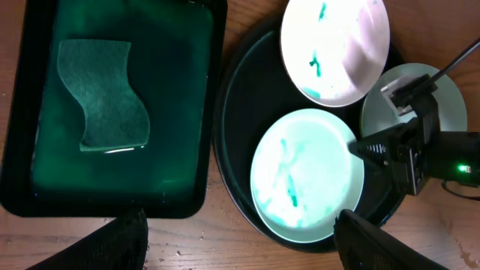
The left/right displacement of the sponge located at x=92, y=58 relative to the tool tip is 16.6 centimeters to the left.
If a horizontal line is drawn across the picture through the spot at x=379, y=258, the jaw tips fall above it.
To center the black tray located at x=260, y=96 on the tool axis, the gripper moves 2.6 centimeters to the right and 2.7 centimeters down.
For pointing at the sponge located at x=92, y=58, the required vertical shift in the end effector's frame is up.
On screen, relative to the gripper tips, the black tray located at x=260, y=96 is higher.
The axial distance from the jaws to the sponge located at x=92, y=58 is 20.8 centimeters.
